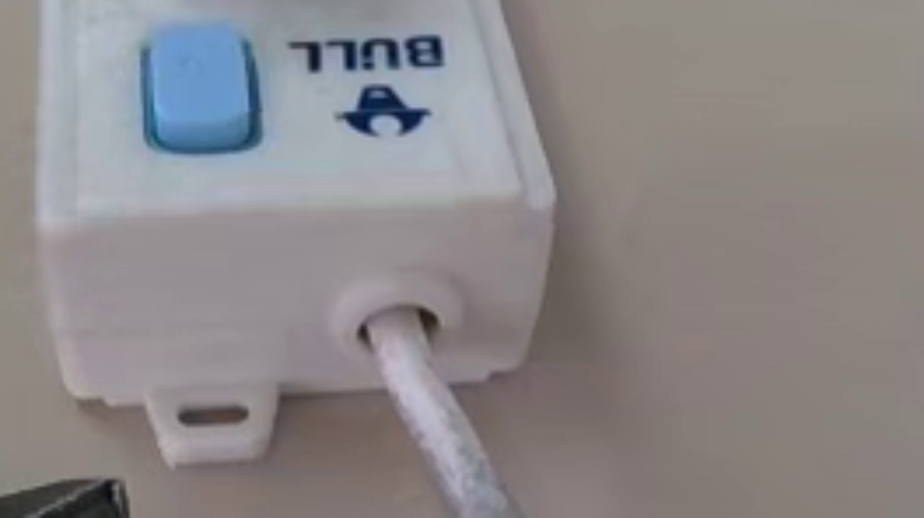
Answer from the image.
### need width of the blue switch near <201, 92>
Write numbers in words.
Thirteen millimetres

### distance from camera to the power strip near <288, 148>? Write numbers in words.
One hundred fifty-seven millimetres

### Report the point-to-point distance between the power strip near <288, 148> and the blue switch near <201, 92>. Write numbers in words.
Twelve millimetres

